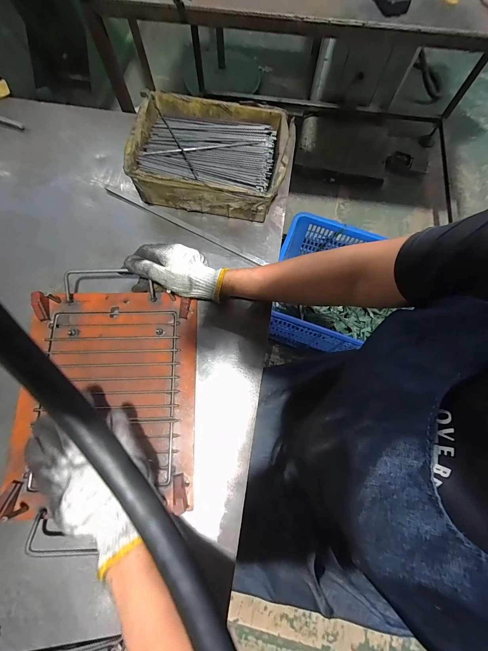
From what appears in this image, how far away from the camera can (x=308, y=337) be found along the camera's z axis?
3.347 feet

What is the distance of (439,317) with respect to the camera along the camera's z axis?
0.235 meters

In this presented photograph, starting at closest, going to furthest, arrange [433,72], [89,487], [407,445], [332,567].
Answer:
[407,445] < [89,487] < [332,567] < [433,72]

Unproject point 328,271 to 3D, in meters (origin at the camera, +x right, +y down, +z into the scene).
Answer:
(0.110, -0.070, 0.360)

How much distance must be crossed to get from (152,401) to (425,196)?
159.0cm

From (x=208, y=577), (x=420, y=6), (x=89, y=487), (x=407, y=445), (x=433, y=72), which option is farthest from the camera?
(x=433, y=72)

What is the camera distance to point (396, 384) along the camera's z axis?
0.845 ft

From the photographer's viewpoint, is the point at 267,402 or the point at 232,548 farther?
the point at 267,402

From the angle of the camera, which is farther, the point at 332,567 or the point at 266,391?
the point at 266,391

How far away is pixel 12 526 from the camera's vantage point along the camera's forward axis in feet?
1.167

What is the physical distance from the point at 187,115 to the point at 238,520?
661mm

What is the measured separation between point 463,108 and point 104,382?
2.025 meters

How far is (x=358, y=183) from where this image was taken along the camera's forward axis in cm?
132.6

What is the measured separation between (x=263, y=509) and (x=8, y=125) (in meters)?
0.861

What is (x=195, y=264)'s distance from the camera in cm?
40.7

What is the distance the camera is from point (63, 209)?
495mm

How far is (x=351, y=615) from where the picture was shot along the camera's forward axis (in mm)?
396

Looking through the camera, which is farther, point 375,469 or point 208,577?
point 208,577

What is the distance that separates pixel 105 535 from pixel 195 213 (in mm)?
470

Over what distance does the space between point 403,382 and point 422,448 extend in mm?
60

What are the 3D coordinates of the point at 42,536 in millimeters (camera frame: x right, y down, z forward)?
(-256, 268, 352)

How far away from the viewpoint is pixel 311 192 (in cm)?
136.1

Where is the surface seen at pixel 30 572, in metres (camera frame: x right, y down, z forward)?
(-0.268, 0.310, 0.349)
